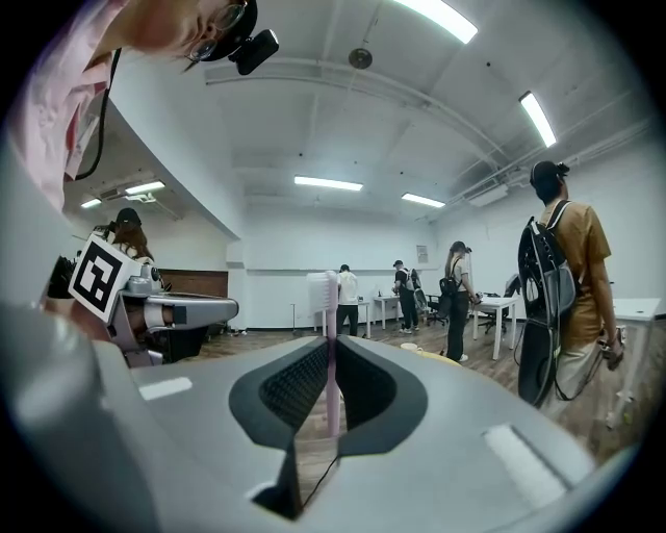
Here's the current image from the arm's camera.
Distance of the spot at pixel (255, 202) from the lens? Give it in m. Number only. 3.42
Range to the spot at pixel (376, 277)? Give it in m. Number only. 3.98
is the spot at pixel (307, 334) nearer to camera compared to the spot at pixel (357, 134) No
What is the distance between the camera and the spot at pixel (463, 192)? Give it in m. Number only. 2.57
